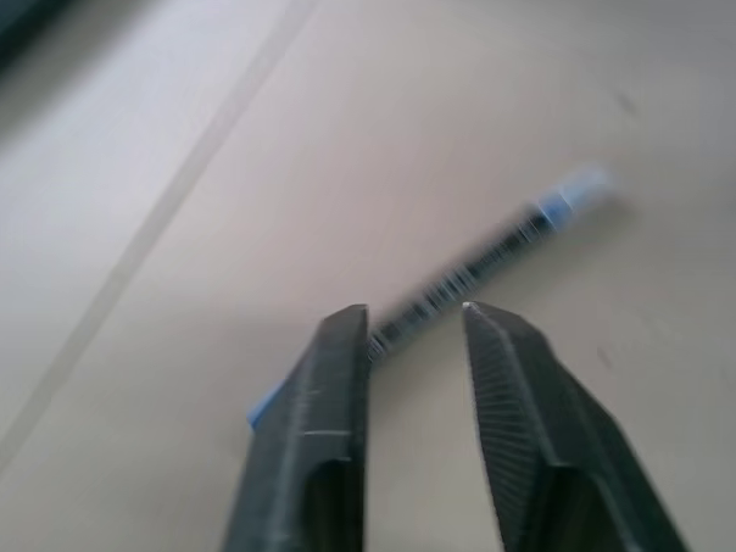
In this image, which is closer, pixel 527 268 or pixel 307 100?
pixel 527 268

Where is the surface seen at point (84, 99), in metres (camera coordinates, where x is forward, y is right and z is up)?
(0.198, -0.118, 0.074)

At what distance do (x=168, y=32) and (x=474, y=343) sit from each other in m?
0.21

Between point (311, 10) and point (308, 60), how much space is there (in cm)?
3.3

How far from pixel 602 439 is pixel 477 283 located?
0.295 ft

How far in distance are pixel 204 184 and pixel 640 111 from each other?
16.2 centimetres

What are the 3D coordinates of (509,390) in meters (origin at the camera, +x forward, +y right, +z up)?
(0.070, 0.021, -0.017)

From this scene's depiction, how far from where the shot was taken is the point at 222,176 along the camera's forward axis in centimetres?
17.8

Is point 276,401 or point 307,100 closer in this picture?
point 276,401

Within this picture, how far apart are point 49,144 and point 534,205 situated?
7.29 inches

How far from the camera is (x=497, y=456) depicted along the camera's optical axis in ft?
0.24

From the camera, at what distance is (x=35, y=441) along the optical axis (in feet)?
0.45

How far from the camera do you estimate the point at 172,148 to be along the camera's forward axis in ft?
0.61

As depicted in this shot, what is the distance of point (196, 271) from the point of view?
16.0 centimetres

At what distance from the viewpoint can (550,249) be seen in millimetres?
154

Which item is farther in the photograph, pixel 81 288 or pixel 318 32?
pixel 318 32

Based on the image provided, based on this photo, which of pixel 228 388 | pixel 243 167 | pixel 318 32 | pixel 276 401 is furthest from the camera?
pixel 318 32

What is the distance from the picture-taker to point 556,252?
0.502 feet

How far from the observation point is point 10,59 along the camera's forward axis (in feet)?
0.69

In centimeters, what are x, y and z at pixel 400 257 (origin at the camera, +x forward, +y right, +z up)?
(15.7, 1.0, 0.6)

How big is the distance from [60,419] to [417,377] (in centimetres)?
10.5

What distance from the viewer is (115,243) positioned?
0.545 feet

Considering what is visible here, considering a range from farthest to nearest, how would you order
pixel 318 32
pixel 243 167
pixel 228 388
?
pixel 318 32 > pixel 243 167 > pixel 228 388
